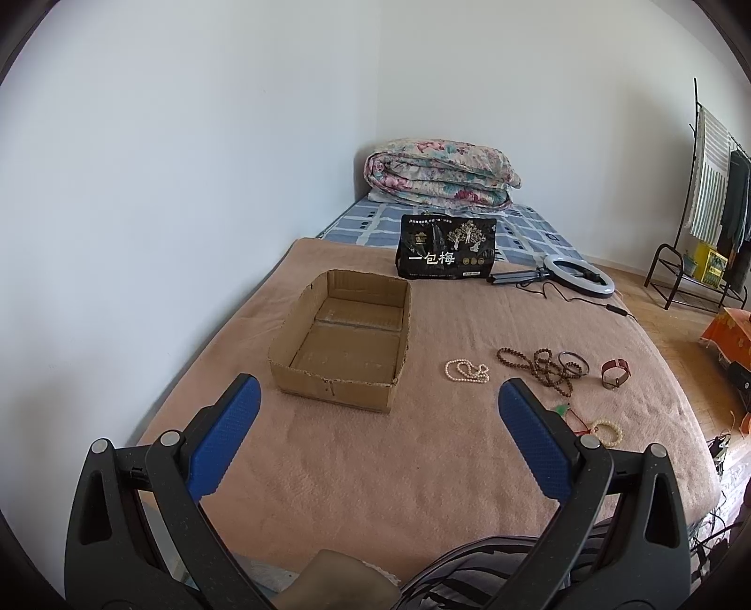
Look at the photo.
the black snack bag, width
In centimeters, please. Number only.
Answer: 14.8
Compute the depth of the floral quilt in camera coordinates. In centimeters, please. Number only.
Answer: 123.4
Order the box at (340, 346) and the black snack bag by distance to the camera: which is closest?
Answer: box
